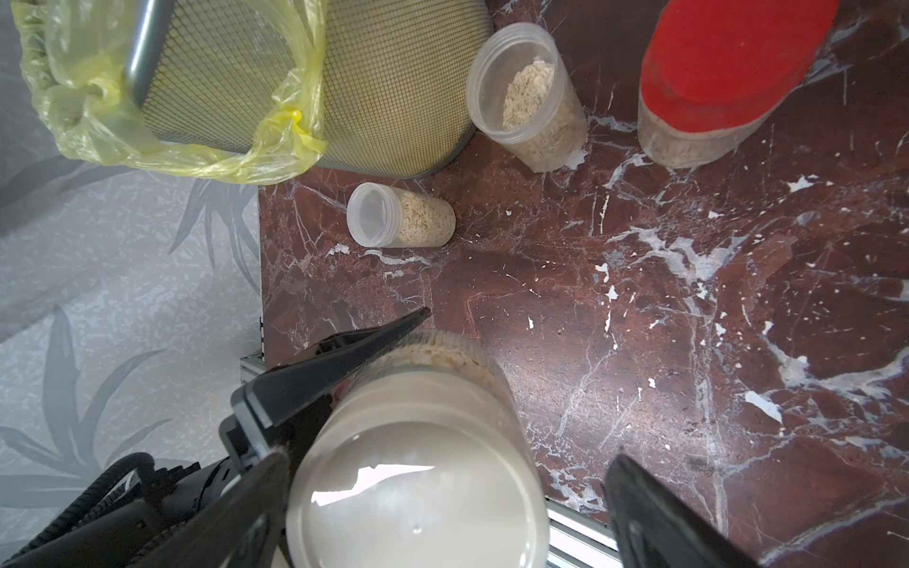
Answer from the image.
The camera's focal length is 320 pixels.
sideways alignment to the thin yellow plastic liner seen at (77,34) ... Left by 137 mm
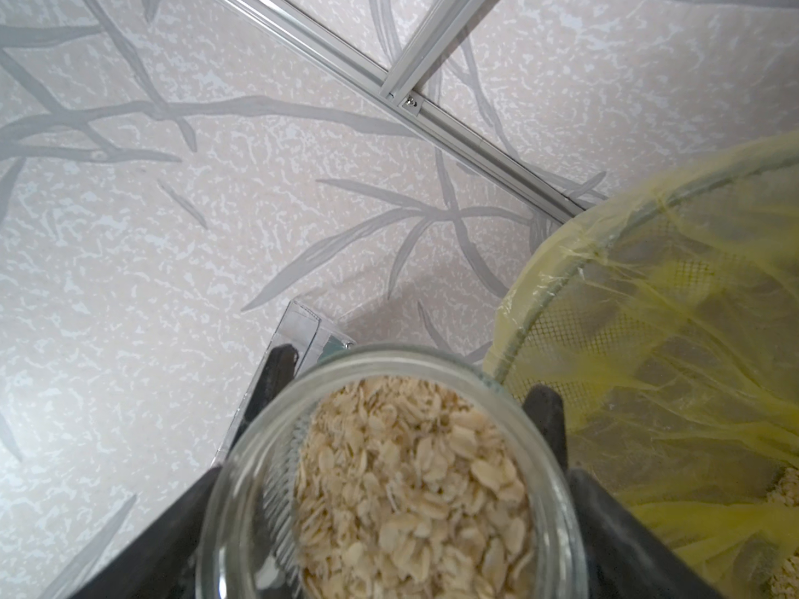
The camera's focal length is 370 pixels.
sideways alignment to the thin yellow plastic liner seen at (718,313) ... Right by 189 mm
